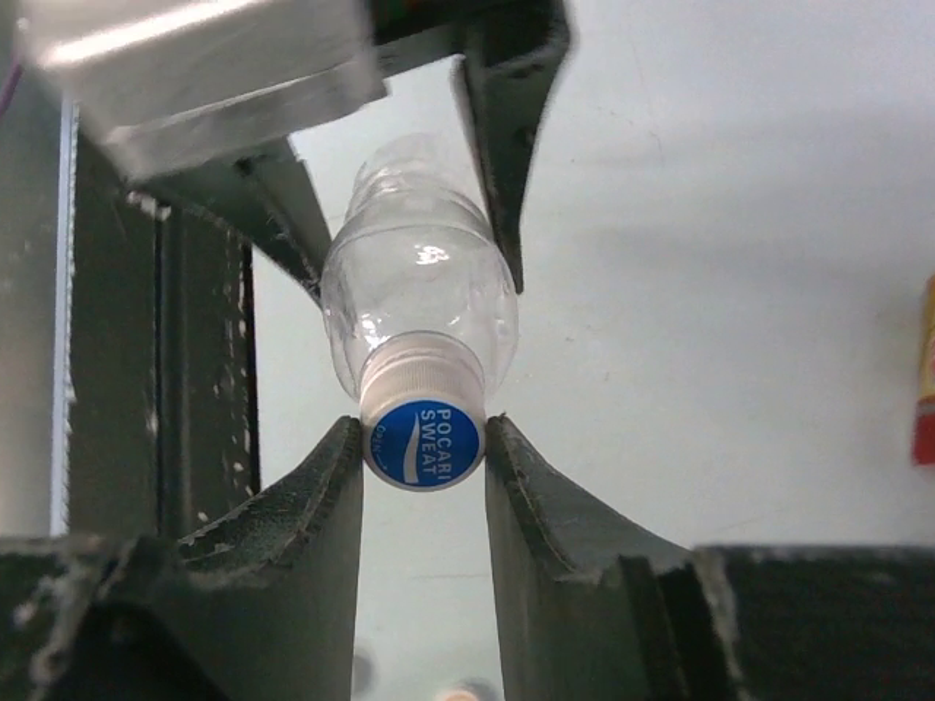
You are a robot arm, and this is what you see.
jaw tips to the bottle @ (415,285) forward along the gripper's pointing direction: 44 millimetres
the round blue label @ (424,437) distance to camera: 136 millimetres
